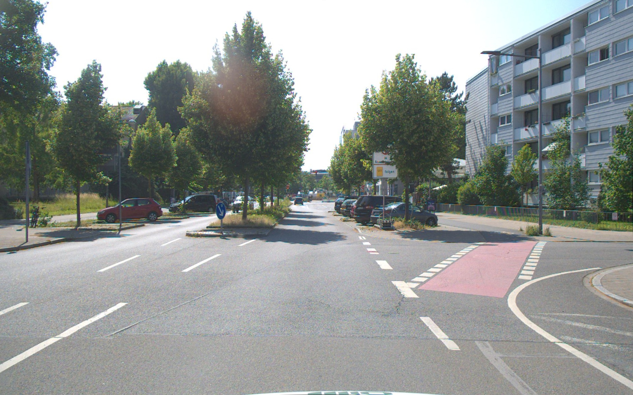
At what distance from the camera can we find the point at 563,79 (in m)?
43.5

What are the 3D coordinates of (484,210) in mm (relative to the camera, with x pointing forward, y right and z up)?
(44089, 13521, -1264)

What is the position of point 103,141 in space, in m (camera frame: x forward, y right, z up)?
(24.71, -10.15, 2.33)

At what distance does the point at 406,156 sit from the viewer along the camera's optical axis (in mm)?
25351

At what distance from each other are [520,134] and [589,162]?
30.5 ft

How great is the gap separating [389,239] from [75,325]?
15.2m

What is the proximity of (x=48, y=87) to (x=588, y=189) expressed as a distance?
37.0 meters

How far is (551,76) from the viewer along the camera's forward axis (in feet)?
142

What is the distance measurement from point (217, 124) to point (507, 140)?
30818mm

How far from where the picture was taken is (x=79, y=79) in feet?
82.1

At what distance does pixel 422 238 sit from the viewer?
21.0 metres

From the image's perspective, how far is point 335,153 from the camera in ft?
195

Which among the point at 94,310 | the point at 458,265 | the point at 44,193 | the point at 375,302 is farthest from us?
the point at 44,193

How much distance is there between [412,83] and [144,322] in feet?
70.3

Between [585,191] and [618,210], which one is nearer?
[618,210]

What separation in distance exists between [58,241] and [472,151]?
50054 mm

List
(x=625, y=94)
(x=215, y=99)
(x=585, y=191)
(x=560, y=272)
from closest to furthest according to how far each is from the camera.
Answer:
1. (x=560, y=272)
2. (x=215, y=99)
3. (x=625, y=94)
4. (x=585, y=191)

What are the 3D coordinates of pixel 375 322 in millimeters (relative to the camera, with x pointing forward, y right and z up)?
(6601, 662, -1516)

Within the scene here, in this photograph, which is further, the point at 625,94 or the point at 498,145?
the point at 498,145

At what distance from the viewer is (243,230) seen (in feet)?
74.9

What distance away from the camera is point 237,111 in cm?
2449

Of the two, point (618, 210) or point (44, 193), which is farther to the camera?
point (44, 193)

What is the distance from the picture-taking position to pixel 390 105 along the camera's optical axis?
24.7 meters
